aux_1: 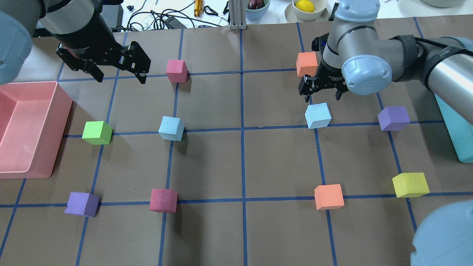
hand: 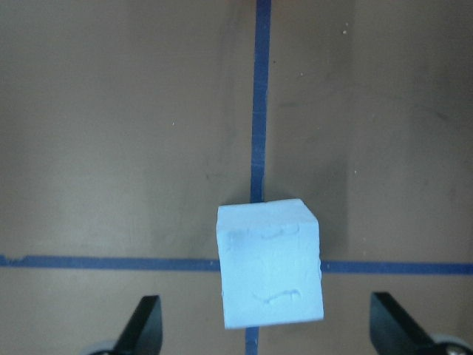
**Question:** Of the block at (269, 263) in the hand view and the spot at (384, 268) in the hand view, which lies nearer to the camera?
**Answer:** block at (269, 263) in the hand view

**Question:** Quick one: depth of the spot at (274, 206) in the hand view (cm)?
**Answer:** 23.6

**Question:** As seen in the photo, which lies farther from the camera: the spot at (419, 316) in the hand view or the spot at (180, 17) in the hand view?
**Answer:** spot at (419, 316) in the hand view

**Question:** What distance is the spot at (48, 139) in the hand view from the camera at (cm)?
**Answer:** 24.1

